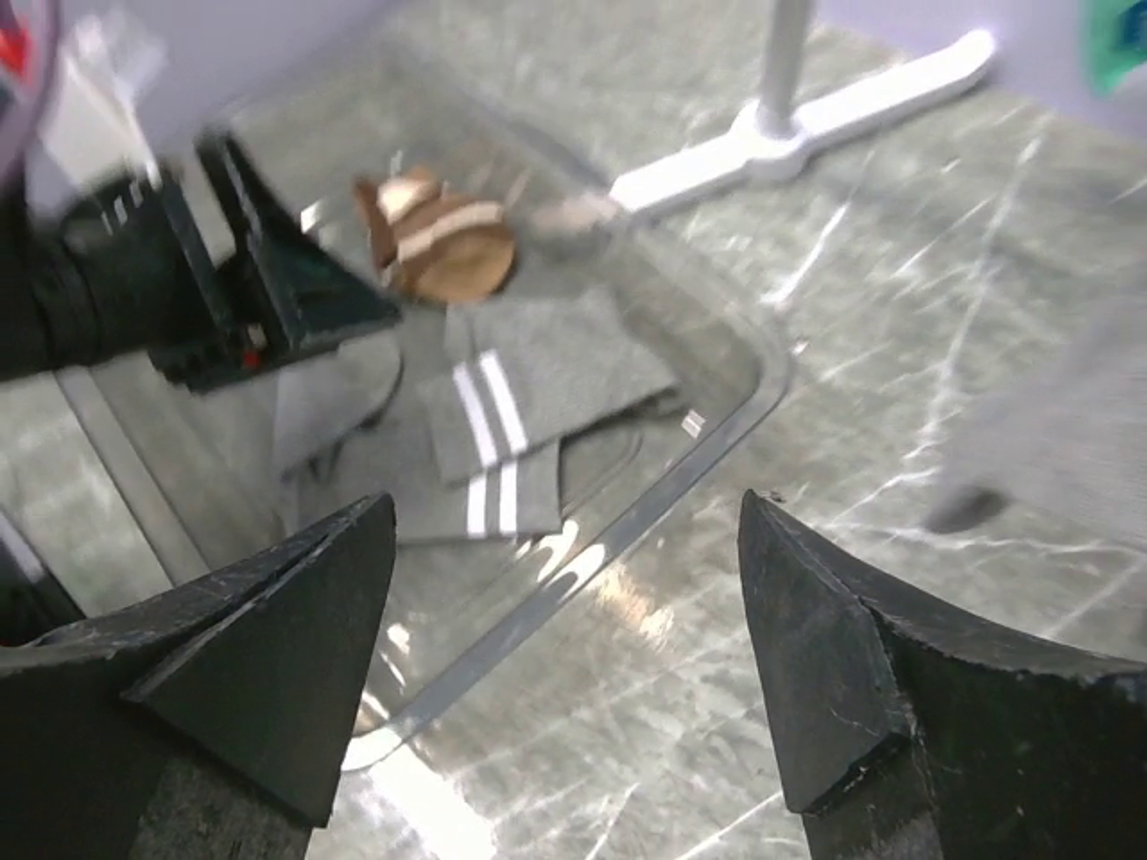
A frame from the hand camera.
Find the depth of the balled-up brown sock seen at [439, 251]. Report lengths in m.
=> 0.490 meters
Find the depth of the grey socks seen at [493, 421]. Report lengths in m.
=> 0.435 meters
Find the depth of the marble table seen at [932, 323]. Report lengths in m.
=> 0.453 meters
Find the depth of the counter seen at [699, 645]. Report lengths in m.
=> 0.379 meters
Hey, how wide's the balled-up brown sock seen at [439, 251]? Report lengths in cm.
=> 9.8 centimeters
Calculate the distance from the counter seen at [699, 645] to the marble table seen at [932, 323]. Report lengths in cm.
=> 25.8 centimeters
